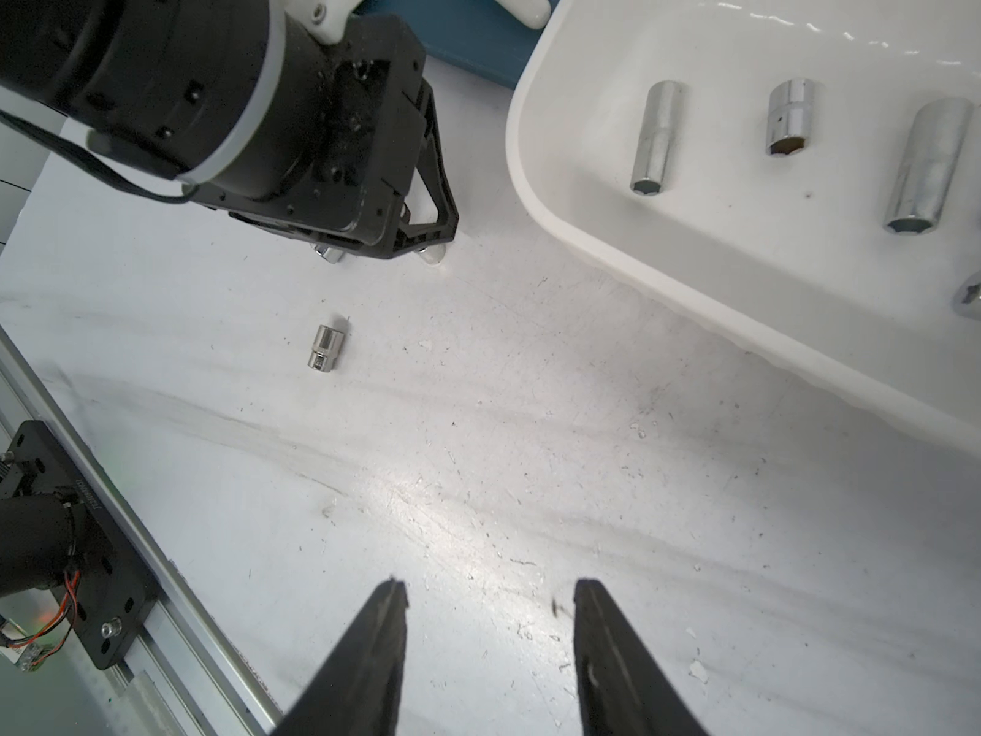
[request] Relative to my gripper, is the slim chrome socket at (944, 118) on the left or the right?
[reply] right
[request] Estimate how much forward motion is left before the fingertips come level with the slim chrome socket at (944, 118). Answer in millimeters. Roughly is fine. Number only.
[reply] 139
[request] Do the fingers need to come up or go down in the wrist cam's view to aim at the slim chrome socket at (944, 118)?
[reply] up
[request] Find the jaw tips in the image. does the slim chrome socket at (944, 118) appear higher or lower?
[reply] higher
